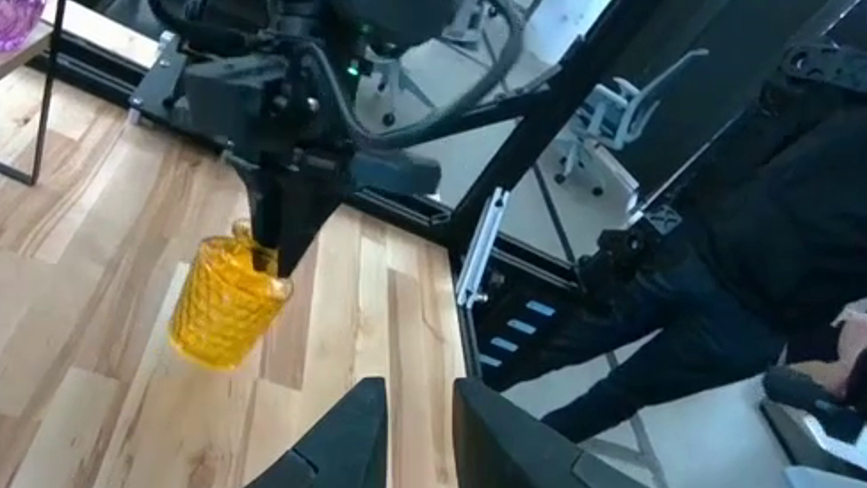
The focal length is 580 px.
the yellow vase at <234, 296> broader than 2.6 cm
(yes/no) Yes.
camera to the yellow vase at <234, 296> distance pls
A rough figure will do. 38 cm.
